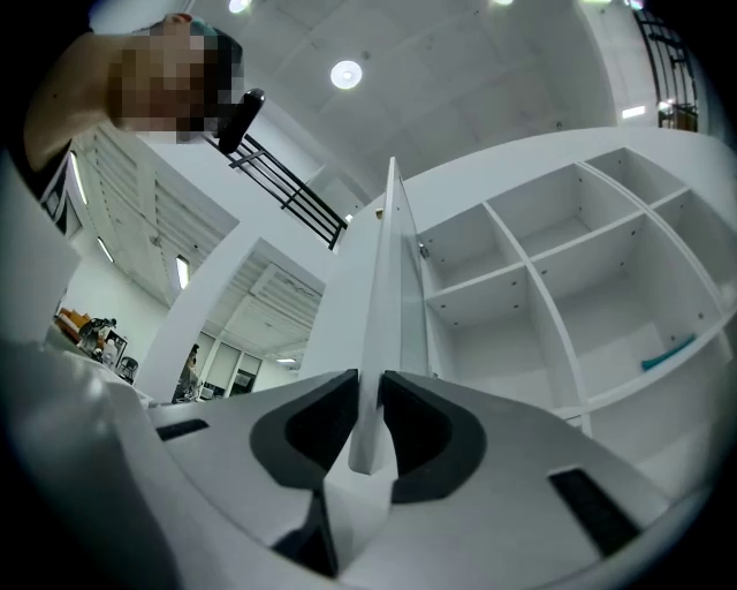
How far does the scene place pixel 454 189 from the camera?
1.104 meters

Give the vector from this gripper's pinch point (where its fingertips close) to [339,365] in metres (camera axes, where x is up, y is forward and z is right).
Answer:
(-0.380, 0.841, -0.169)

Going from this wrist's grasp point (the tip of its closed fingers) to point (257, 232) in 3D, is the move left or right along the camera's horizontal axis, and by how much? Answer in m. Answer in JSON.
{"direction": "left", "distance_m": 0.963}

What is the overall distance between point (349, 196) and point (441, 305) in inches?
159.57

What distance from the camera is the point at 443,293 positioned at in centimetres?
41.3

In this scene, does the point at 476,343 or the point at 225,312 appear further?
the point at 225,312

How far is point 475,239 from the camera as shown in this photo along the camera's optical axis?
59.7cm

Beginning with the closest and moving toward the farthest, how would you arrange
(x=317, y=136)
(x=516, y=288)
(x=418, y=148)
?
(x=516, y=288)
(x=317, y=136)
(x=418, y=148)

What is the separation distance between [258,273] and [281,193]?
1176 mm

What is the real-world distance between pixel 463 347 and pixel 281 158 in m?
3.824

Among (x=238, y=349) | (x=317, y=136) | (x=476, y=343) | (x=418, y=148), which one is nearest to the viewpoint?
(x=476, y=343)

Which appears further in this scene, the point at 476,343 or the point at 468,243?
the point at 468,243

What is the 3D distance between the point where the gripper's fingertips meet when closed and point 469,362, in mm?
535

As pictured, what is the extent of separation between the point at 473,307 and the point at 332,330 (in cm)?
98.7

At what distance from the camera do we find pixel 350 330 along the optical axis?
1.062 m

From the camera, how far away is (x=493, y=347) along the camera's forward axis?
1.520 ft

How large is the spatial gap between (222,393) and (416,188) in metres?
7.518

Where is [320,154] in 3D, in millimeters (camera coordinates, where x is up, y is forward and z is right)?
(2792, 2975, -1007)

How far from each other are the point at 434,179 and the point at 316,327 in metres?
1.741

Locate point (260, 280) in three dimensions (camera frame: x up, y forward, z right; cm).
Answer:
(12.6, 195.2, -135.0)

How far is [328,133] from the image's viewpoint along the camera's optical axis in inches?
118.61

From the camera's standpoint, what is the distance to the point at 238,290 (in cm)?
225.5

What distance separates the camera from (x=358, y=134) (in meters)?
3.060

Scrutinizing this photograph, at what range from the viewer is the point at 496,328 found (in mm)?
484

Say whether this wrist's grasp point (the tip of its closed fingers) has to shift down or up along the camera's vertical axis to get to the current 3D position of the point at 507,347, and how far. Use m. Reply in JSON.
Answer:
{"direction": "down", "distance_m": 0.119}

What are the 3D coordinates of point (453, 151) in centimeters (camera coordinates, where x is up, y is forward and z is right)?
(318.7, 312.5, 190.8)

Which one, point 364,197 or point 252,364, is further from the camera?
point 252,364
